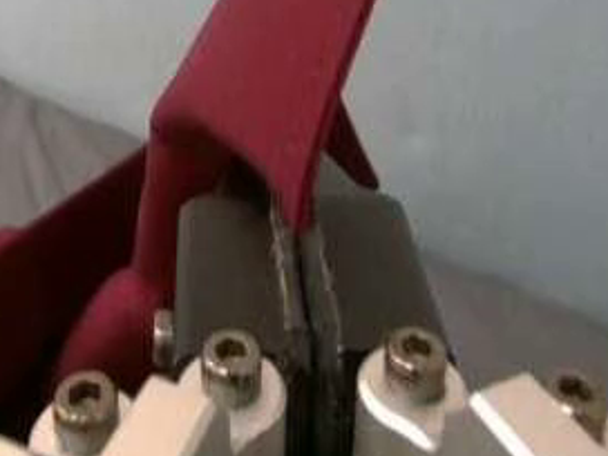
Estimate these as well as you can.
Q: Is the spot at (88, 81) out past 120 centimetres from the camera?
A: No
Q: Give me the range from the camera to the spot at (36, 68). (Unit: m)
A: 0.729
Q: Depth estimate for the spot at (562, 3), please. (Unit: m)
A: 0.433
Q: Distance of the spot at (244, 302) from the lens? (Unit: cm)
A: 10.7
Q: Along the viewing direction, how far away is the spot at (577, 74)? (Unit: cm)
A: 45.0
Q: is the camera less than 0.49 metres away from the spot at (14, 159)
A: No
